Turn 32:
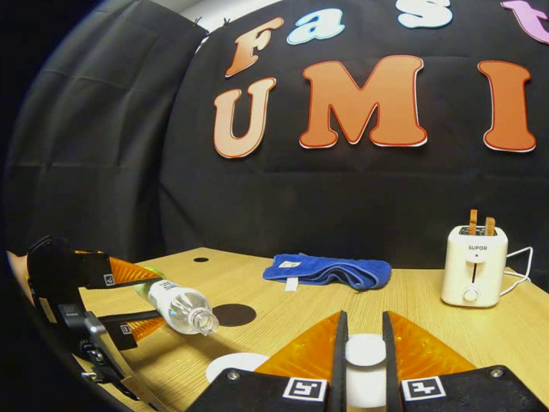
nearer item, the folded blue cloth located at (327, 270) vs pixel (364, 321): Pixel (364, 321).
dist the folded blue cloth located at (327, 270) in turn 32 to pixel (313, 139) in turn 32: 0.41 m.
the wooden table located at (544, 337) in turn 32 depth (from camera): 0.13 m.
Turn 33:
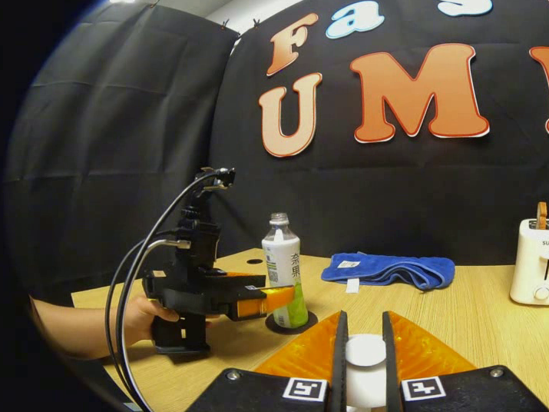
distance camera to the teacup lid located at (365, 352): 0.10 m.
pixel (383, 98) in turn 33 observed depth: 0.55 m.
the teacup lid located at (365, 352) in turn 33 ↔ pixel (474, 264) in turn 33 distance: 0.57 m.
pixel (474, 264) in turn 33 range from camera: 0.44 m.
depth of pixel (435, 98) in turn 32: 0.45 m.
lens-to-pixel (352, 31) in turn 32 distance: 0.58 m.
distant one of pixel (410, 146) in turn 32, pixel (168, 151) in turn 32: Pixel (168, 151) in turn 32.
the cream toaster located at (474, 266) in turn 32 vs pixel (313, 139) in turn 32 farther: Pixel (313, 139) in turn 32.
